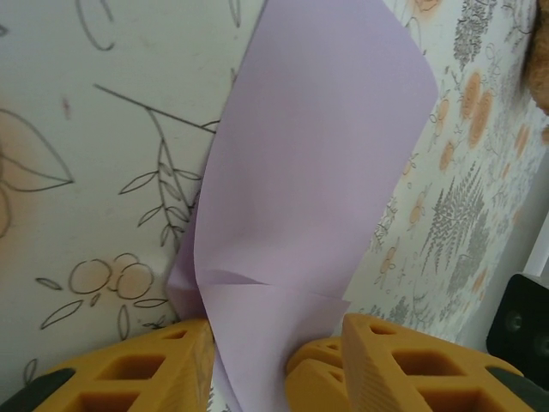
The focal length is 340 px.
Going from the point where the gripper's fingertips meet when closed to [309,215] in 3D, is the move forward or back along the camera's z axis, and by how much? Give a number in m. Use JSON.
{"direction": "forward", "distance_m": 0.027}

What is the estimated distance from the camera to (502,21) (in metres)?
0.20

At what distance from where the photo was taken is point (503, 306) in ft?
0.51

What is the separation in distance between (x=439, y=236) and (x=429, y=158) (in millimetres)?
94

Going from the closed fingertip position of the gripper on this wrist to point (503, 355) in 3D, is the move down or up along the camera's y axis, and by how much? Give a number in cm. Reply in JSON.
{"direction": "down", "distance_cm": 3.3}

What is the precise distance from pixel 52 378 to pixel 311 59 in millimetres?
97

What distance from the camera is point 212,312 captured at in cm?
10.0

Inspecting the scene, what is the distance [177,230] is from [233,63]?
0.04 meters

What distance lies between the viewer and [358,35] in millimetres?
109

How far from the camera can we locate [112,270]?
0.07 m

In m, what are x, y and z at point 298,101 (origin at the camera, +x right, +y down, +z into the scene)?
(0.008, -0.031, 0.099)

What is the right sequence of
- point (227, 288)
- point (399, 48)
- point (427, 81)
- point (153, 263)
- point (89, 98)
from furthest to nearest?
point (427, 81) → point (399, 48) → point (227, 288) → point (153, 263) → point (89, 98)

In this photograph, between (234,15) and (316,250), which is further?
(316,250)

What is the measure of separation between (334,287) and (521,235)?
69.4 centimetres

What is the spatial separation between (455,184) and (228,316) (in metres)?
0.21

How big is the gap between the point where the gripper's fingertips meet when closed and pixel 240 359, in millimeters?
33

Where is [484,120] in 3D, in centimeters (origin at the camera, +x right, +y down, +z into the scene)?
(15.6, -6.3, 24.5)

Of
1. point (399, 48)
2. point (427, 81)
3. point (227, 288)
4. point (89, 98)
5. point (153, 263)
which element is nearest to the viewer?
point (89, 98)

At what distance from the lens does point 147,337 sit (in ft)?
0.26

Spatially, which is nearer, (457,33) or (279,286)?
(279,286)

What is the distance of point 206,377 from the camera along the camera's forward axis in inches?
3.39

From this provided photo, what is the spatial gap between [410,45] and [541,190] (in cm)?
71.1

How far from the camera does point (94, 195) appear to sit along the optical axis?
0.07 metres

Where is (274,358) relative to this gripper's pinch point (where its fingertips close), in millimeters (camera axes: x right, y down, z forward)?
(-1, 26, 41)

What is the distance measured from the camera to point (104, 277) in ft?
0.24

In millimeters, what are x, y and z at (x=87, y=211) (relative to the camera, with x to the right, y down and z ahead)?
(-36, 1, 66)
